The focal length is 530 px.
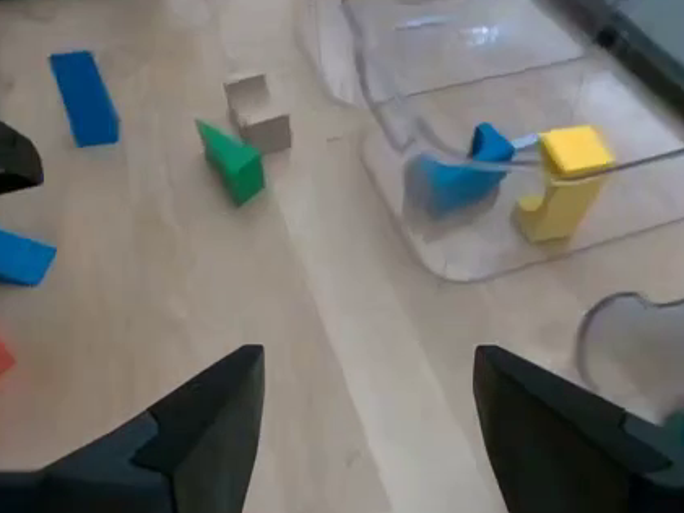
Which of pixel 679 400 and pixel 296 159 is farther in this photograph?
pixel 296 159

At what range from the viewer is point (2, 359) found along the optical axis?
27.4 cm

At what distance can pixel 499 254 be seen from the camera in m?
0.324

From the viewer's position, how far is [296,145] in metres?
0.384

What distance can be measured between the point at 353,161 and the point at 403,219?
0.062 metres

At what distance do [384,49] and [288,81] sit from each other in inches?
3.50

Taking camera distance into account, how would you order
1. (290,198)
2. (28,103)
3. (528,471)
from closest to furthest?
(528,471), (290,198), (28,103)

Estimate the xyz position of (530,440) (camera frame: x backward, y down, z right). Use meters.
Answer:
(-0.083, 0.029, 0.029)

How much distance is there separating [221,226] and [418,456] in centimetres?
18.4

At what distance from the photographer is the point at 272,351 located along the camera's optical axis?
0.285 meters

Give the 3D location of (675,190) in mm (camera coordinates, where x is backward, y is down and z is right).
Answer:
(-353, -43, 217)

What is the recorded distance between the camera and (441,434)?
0.847 feet

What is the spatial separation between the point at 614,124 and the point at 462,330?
0.702 feet

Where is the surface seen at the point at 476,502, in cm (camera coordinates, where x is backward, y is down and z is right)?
(-24.0, 11.2, 6.1)

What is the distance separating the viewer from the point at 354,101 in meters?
0.411

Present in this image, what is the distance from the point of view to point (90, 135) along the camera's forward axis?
0.380m

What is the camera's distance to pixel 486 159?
32.7 cm

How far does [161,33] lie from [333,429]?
390 millimetres

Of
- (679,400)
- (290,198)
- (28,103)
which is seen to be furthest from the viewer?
(28,103)

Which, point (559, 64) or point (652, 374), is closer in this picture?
point (652, 374)

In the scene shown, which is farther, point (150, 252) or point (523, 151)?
point (523, 151)

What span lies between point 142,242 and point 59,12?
0.313 m

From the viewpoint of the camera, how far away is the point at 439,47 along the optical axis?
0.451 metres
